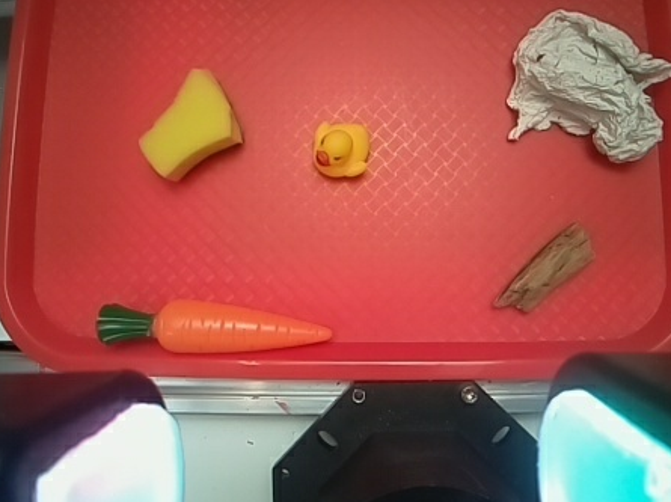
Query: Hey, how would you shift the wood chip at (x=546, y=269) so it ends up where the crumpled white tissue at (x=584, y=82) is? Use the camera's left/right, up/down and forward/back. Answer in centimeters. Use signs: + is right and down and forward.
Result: (1.6, -10.4, -1.4)
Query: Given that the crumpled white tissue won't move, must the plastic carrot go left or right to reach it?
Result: right
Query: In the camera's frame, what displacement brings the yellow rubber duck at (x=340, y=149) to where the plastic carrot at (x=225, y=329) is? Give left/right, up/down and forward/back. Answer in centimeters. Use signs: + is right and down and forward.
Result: (-6.2, 9.9, -0.9)
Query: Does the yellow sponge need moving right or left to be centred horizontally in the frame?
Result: right
